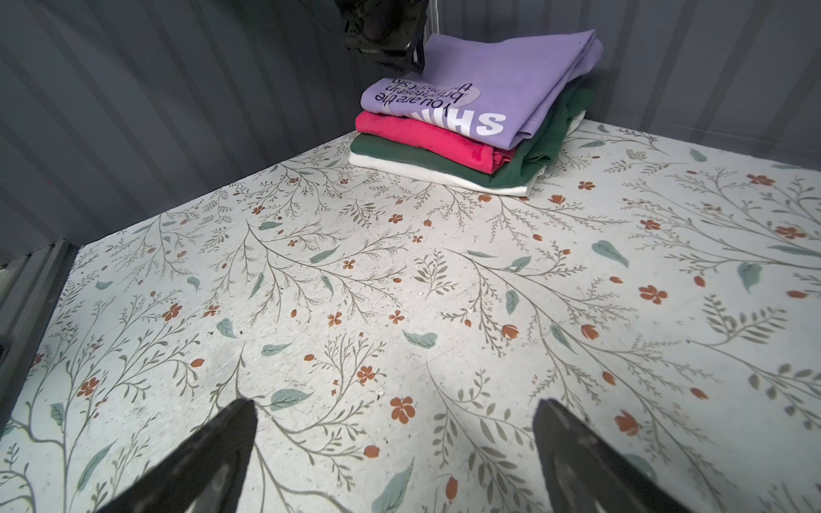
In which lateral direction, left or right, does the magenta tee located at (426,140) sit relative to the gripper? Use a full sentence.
The lateral correction needed for the magenta tee located at (426,140) is to the right.

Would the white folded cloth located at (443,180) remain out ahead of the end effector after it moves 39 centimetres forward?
Nope

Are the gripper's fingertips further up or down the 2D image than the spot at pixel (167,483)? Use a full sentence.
In the 2D image, the gripper's fingertips appear further up.

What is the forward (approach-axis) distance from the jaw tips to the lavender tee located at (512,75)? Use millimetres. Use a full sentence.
Only counting the approach direction, the lavender tee located at (512,75) is forward of the fingertip plane by 324 millimetres.

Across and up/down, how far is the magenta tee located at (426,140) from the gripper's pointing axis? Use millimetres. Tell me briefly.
It's 41 millimetres right and 43 millimetres up.

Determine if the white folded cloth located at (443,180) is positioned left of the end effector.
Nope

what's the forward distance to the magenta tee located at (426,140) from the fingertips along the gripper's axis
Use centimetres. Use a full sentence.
Along the tool axis, the magenta tee located at (426,140) sits beyond the tool tip by 29.8 centimetres.

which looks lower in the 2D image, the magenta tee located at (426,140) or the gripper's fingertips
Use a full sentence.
In the 2D image, the gripper's fingertips appear lower than the magenta tee located at (426,140).

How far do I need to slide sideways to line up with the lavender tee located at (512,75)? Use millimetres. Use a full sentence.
The off-center distance of the lavender tee located at (512,75) from the gripper centerline is 142 millimetres right.

